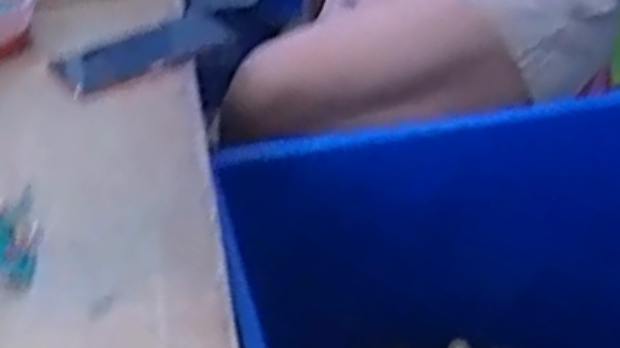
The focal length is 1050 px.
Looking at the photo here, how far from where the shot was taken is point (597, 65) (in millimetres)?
1240

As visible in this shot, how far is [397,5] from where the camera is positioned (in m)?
1.24

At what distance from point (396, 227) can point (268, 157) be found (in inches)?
5.99

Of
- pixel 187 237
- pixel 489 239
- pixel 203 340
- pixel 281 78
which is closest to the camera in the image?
pixel 203 340

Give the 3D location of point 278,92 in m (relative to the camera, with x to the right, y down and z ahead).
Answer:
(-0.037, -0.094, 1.211)

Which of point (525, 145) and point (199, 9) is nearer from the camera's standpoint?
point (525, 145)

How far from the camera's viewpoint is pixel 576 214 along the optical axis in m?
1.06

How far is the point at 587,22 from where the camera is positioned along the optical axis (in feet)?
4.04

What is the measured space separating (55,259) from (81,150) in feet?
0.44

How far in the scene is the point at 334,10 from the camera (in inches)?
50.83

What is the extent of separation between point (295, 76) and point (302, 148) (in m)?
0.31

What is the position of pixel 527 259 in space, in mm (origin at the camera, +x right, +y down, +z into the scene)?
(218, 87, 1104)

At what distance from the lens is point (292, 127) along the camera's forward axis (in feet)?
4.02

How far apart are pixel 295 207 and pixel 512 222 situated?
0.788 feet

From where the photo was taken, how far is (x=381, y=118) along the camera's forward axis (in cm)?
126.0

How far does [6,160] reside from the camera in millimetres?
786

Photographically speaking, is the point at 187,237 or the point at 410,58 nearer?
the point at 187,237

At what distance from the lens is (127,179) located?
75.5 centimetres

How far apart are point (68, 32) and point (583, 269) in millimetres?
577

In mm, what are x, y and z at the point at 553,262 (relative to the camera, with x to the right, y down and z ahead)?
(245, 90, 1112)

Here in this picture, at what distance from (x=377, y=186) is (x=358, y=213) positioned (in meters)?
0.03

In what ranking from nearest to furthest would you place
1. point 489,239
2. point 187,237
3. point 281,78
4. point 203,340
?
point 203,340, point 187,237, point 489,239, point 281,78

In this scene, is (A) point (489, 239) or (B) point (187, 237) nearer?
(B) point (187, 237)
